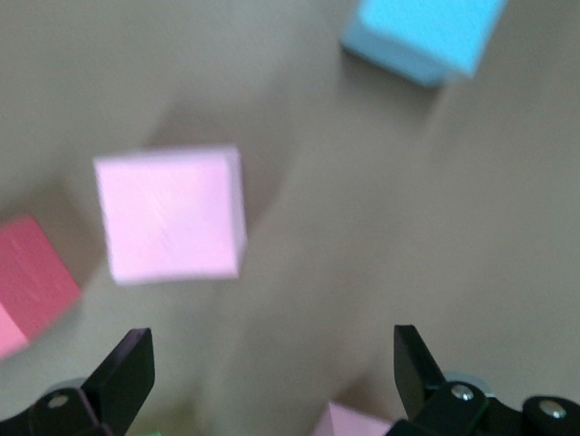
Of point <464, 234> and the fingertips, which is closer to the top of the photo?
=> point <464, 234>
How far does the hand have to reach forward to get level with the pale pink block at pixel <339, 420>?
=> 10 centimeters
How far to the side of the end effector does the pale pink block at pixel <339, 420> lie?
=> right 4 centimeters
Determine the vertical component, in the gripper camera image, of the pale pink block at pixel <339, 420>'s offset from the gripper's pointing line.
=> down 11 centimeters
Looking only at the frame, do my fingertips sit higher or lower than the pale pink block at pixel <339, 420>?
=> higher
